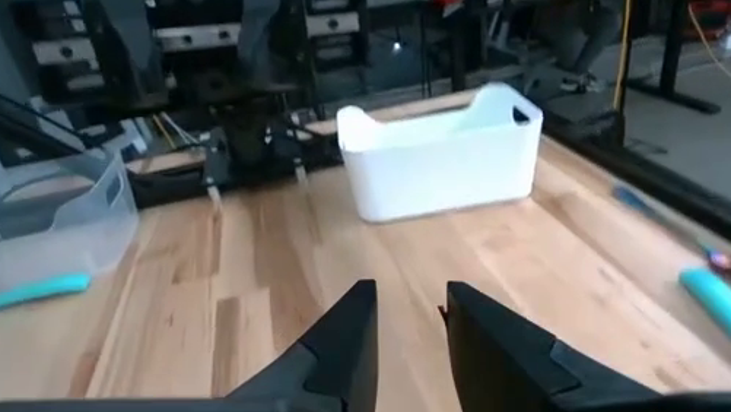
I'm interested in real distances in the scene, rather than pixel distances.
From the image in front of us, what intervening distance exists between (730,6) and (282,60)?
4372mm

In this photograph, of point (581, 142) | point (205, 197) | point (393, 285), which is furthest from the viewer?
point (205, 197)

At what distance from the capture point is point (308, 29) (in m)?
0.272

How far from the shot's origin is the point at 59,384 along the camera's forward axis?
0.338m

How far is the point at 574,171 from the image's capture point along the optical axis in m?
0.507

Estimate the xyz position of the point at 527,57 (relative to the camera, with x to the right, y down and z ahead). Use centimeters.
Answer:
(110.6, -101.1, 322.1)

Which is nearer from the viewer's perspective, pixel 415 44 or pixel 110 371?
pixel 110 371

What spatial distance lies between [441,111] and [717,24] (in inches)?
153.02

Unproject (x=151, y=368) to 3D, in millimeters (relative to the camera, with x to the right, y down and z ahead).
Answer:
(-155, 117, 339)

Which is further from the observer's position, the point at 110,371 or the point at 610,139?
the point at 610,139

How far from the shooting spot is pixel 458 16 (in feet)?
7.258

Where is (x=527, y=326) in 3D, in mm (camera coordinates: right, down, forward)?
(27, 20, 79)

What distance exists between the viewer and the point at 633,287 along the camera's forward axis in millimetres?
340

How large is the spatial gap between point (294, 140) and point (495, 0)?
5.884 ft

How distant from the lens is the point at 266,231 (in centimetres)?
49.0

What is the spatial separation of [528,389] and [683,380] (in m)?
0.273

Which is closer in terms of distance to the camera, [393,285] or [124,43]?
[124,43]

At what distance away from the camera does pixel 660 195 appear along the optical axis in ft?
1.408

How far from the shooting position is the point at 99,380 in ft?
1.104

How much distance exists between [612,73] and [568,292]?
333.1 centimetres

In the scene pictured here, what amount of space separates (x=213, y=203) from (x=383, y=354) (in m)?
0.326

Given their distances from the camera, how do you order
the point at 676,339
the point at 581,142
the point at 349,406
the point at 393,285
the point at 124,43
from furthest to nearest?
the point at 581,142
the point at 393,285
the point at 676,339
the point at 124,43
the point at 349,406

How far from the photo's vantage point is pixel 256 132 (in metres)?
0.573
